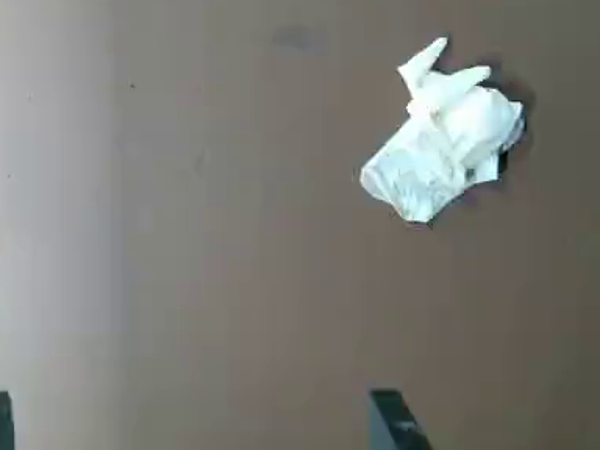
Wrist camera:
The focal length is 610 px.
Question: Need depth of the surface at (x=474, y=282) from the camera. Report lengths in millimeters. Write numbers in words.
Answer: Six hundred forty-three millimetres

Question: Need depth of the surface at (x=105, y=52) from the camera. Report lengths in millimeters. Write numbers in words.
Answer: Five hundred fifty-nine millimetres

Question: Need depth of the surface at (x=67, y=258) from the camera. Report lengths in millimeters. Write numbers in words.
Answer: Five hundred ninety-eight millimetres

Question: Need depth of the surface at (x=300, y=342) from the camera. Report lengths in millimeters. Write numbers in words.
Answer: Six hundred forty millimetres

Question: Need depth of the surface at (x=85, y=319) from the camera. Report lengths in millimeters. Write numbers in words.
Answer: Six hundred thirteen millimetres

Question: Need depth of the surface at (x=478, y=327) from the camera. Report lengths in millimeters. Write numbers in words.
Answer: Six hundred fifty-three millimetres

